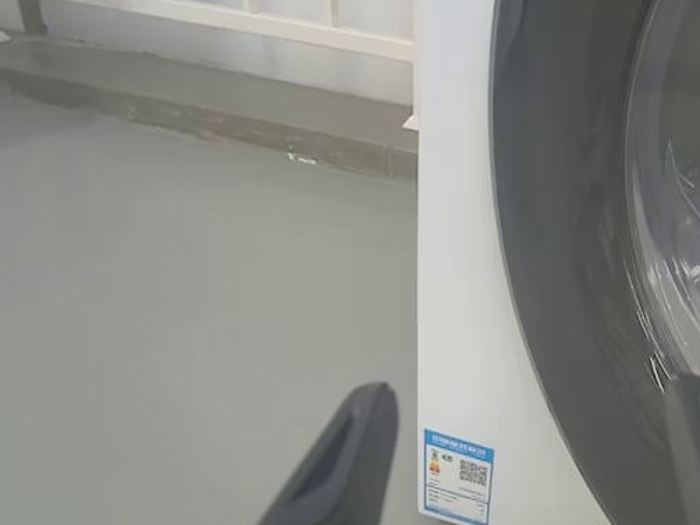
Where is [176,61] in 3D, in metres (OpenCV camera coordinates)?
(-0.349, -0.420, 1.581)

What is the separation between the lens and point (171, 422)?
0.831 metres

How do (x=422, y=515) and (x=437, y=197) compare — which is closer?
(x=437, y=197)

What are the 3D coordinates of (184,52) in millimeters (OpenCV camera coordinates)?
(-330, -437, 1563)

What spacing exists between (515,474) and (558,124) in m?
0.318

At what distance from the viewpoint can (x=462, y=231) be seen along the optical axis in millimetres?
477

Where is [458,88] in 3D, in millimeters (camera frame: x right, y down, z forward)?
(68, -110, 430)

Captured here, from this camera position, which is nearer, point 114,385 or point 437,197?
point 437,197

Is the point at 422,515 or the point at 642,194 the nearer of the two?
the point at 642,194

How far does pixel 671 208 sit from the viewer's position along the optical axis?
1.339ft

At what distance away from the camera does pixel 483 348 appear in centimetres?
51.7

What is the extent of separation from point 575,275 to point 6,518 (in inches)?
23.68

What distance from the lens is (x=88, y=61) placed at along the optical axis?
5.375 ft

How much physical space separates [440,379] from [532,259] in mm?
167

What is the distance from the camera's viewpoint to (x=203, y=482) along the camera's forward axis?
746 millimetres

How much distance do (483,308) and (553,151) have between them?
14.8 cm

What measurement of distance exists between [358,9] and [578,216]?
0.962 m

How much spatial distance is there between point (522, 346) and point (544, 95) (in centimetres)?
19.9

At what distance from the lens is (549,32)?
1.195ft

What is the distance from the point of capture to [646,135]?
38.9 cm

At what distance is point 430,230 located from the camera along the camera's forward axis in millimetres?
490
